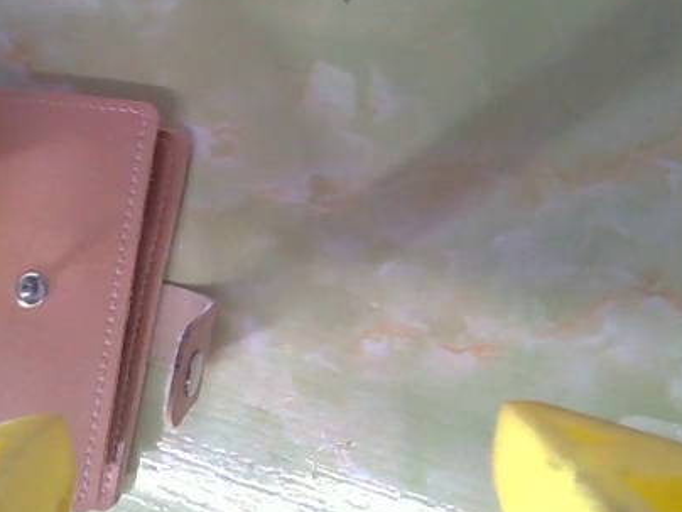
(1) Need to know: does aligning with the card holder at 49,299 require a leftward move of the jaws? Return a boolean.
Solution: True
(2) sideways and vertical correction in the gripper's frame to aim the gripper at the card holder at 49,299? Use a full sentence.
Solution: To center the card holder at 49,299 on the tool axis, the gripper moves 2.3 inches left and 1.1 inches down.
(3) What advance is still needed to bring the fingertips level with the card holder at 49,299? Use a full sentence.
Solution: The forward offset of the card holder at 49,299 from the gripper's fingertips along the gripper's axis is 2.9 inches.
